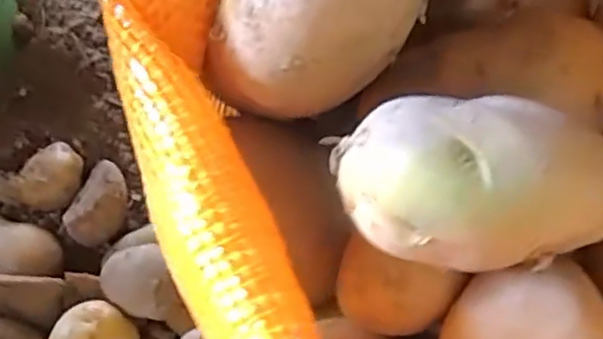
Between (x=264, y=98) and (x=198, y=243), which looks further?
(x=264, y=98)

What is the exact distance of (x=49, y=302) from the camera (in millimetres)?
485

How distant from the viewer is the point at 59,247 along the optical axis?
0.536 m

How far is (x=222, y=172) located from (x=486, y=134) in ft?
0.249

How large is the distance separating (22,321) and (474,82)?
0.378 meters

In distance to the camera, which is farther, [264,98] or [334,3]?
[264,98]

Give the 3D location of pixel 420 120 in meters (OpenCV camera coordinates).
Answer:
(0.032, -0.013, 0.184)

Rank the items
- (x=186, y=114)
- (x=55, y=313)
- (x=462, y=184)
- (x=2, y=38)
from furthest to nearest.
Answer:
(x=2, y=38) > (x=55, y=313) > (x=186, y=114) > (x=462, y=184)

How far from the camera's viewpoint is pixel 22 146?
587 millimetres

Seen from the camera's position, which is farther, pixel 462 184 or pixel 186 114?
pixel 186 114

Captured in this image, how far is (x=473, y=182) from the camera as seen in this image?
0.580ft

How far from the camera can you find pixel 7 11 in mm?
600

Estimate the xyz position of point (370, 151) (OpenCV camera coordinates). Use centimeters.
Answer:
(2.0, -0.5, 19.7)

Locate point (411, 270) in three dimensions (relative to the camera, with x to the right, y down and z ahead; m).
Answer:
(0.037, 0.035, 0.226)

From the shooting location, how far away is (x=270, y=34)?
0.201m

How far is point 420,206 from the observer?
7.11 inches

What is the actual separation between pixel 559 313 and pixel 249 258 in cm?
9.8

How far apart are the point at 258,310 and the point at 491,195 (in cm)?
7.0

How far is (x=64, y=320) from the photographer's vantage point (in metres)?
0.453

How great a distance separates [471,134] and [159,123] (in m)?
0.092

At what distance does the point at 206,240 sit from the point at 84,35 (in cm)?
45.0

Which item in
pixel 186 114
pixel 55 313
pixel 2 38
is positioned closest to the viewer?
pixel 186 114

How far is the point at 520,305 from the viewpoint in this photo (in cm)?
21.0
